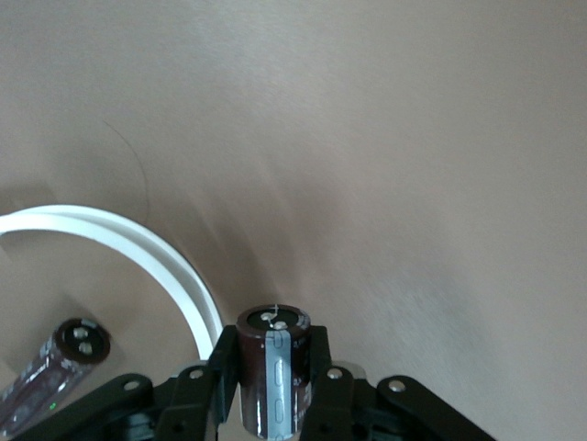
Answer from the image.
- what is distance of the spot at (x=405, y=287) to the camera
Use a full sentence.
- Relative to the camera, the spot at (x=405, y=287) sits at a depth of 191 mm.
- Distance from camera: which is greater, the spot at (x=86, y=265) or the spot at (x=160, y=262)? Use a full sentence.
- Between the spot at (x=160, y=262) and the spot at (x=86, y=265), the one that lies farther from the camera is the spot at (x=86, y=265).
- depth of the spot at (x=261, y=224)
Use a full sentence.
- The distance from the camera to the spot at (x=261, y=224) is 186 mm.
- More than 350 mm between the camera and the spot at (x=347, y=54)? (Y/N)
- N
- Camera distance of the spot at (x=94, y=218)? Use a full sentence.
- The spot at (x=94, y=218) appears at a camera distance of 175 mm.
